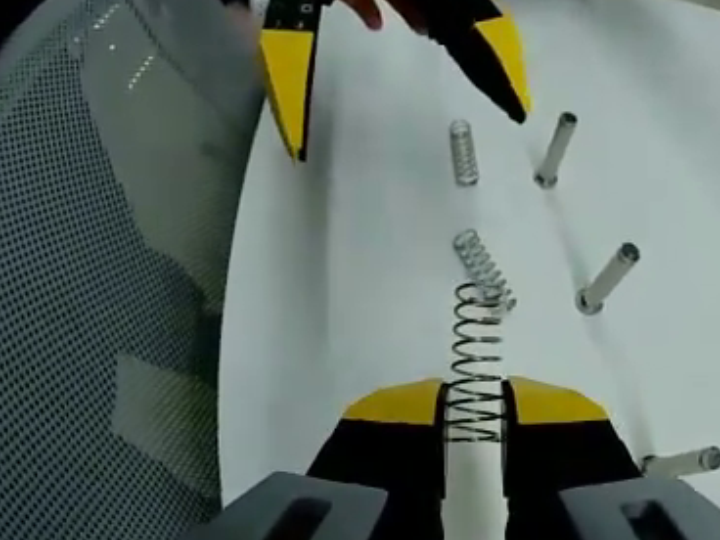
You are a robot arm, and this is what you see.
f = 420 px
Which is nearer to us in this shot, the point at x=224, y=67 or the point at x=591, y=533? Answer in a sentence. Checking the point at x=224, y=67 against the point at x=591, y=533, the one with less depth is the point at x=591, y=533.
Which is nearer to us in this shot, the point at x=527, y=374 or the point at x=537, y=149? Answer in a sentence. Checking the point at x=527, y=374 against the point at x=537, y=149, the one with less depth is the point at x=527, y=374.
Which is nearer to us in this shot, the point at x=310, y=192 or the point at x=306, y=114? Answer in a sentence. Checking the point at x=310, y=192 against the point at x=306, y=114, the one with less depth is the point at x=306, y=114.
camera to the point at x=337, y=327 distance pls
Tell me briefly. The point at x=337, y=327 sits 8.9in from the camera.
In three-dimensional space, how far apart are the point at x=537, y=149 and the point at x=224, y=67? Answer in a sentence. The Euclidean distance from the point at x=537, y=149 to the point at x=224, y=67 measures 10.2in.
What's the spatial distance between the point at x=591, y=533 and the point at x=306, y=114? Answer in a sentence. The direct distance between the point at x=591, y=533 and the point at x=306, y=114 works out to 5.6in.
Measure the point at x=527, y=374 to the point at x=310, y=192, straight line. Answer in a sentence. The Euclidean distance from the point at x=527, y=374 to the point at x=310, y=192 measures 6.9in.
